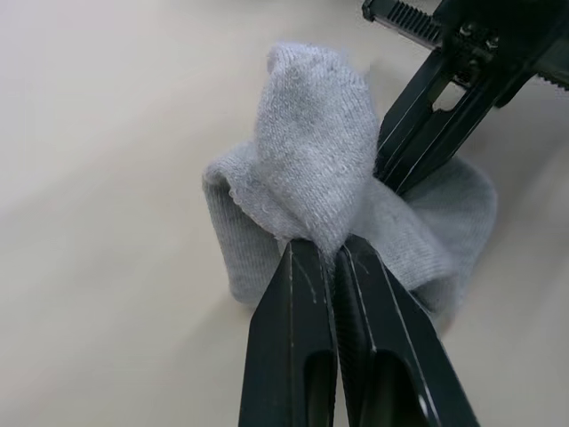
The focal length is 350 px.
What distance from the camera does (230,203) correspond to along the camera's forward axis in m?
0.109

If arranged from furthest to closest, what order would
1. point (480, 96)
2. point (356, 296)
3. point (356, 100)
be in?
point (480, 96) > point (356, 100) > point (356, 296)

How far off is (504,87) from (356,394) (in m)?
0.121

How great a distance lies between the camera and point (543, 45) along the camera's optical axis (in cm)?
10.9

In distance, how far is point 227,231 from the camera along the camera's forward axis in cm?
11.3

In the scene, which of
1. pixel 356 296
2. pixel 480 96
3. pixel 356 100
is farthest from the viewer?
pixel 480 96

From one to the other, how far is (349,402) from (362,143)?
5.9cm

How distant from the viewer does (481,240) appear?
0.144m

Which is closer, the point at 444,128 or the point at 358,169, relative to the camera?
the point at 358,169

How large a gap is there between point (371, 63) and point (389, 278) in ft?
0.545

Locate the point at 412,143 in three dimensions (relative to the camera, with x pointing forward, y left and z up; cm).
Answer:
(13.5, -5.0, 2.7)

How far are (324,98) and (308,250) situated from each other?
4.0 centimetres

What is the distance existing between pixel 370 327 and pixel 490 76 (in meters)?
0.114

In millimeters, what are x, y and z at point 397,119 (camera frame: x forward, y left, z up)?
(137, -45, 36)

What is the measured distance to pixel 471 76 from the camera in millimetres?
130

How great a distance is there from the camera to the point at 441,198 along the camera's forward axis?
0.150 m

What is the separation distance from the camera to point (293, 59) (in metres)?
0.091

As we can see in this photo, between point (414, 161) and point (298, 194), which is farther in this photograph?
point (414, 161)

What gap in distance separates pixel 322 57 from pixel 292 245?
5.1cm

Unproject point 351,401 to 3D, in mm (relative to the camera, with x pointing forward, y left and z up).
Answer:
(65, -13, -36)

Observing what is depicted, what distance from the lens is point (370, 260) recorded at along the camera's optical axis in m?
0.076

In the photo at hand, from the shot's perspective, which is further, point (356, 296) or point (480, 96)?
point (480, 96)

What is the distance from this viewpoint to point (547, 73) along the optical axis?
117 millimetres
